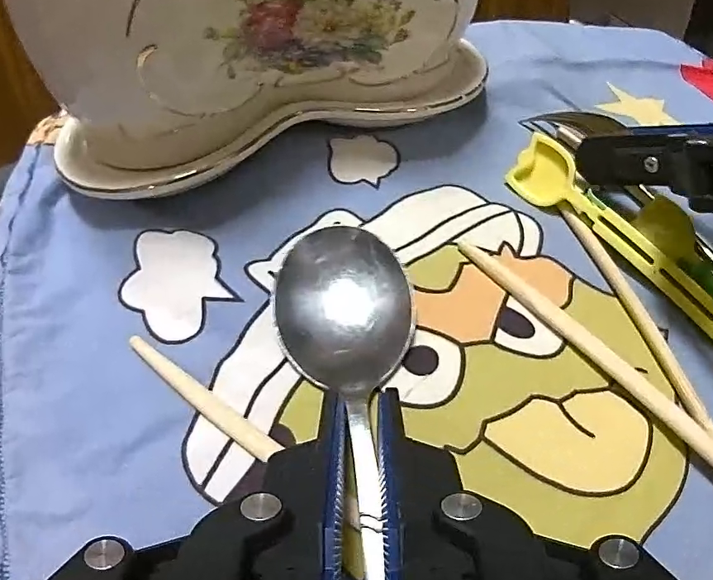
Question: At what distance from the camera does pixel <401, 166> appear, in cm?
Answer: 19.4 centimetres.

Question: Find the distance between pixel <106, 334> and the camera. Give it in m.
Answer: 0.146 metres.

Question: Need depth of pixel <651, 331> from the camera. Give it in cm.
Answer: 14.1 centimetres.

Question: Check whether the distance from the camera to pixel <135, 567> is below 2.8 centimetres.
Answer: No.

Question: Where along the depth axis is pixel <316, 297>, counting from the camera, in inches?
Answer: 5.6 inches.

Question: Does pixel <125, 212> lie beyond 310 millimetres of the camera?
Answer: No.

